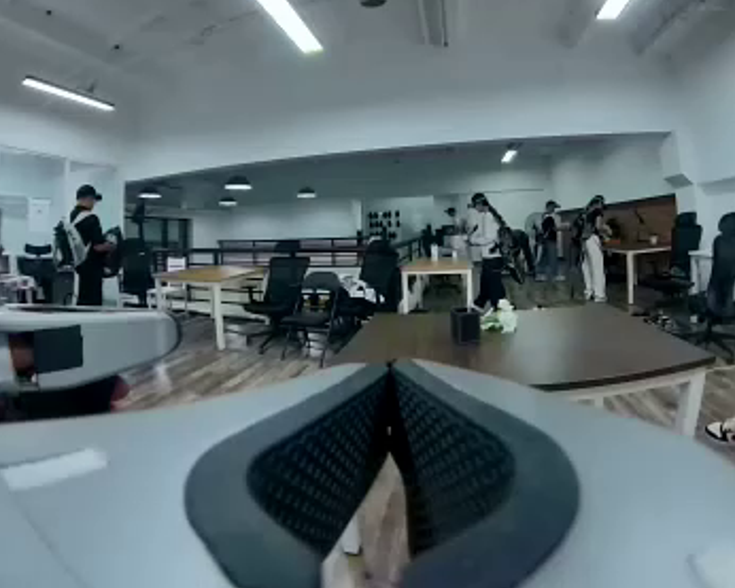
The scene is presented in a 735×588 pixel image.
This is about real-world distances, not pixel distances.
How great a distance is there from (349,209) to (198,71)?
3.287 meters

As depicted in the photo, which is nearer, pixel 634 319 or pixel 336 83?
pixel 634 319

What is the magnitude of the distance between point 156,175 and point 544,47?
576.4 cm

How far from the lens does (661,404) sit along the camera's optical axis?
5.345 ft

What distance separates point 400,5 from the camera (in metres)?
2.415

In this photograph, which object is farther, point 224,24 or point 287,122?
point 287,122

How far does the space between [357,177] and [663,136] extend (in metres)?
4.600

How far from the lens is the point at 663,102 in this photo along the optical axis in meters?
2.360

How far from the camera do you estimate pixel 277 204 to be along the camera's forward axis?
5.633 meters

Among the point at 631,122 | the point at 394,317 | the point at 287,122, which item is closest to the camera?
the point at 394,317

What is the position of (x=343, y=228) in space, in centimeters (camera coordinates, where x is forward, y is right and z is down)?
(546.0, -43.1, -111.4)

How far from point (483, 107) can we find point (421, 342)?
9.805 feet

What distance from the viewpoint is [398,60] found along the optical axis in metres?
3.099

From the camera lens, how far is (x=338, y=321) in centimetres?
362.9

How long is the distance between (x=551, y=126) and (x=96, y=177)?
21.711 ft

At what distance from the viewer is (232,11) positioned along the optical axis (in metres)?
2.499

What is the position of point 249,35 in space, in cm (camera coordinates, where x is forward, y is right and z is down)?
(295.5, -152.2, -299.5)

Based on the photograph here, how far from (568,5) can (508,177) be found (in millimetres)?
3043

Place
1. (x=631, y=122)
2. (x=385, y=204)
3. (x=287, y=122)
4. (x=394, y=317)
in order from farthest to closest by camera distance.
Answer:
(x=385, y=204)
(x=287, y=122)
(x=631, y=122)
(x=394, y=317)

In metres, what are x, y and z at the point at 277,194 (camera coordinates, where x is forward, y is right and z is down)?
(5.584, -1.673, -1.754)

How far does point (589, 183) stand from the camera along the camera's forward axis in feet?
15.100

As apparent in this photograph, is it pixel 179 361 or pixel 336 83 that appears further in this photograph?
pixel 336 83

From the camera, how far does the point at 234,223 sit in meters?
5.845
